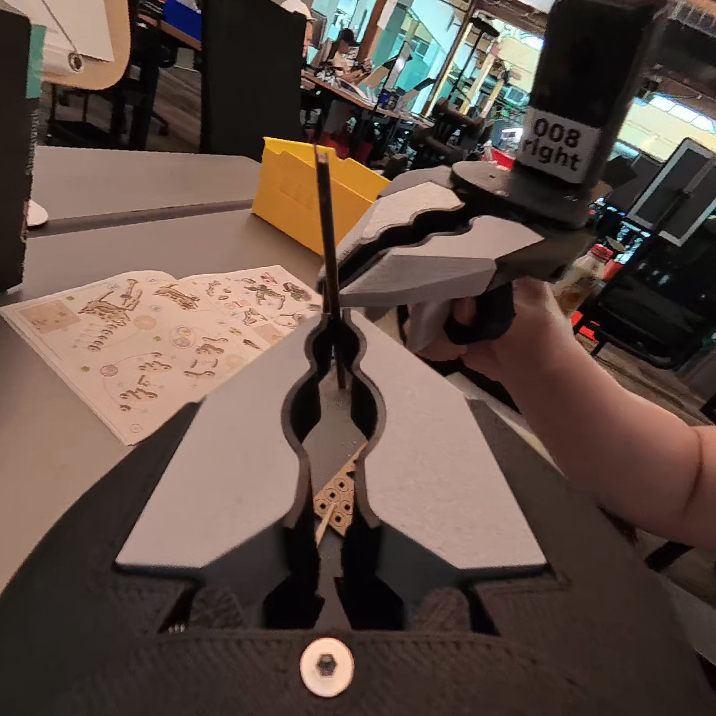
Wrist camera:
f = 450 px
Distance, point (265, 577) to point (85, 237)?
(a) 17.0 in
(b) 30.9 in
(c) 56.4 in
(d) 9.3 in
(a) 17.0 in
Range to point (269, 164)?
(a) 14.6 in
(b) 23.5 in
(b) 23.5 in
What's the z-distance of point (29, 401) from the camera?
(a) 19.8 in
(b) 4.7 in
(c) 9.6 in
(c) 9.6 in
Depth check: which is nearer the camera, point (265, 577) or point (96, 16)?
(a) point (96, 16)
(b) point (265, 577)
(b) point (265, 577)
